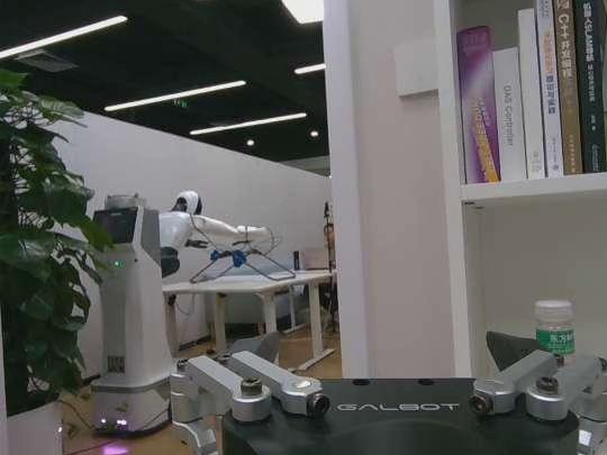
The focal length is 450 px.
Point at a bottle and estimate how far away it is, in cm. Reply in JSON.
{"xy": [553, 314], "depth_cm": 49.4}
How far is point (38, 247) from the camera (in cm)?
168.3
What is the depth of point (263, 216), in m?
5.353
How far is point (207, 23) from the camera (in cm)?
490.4
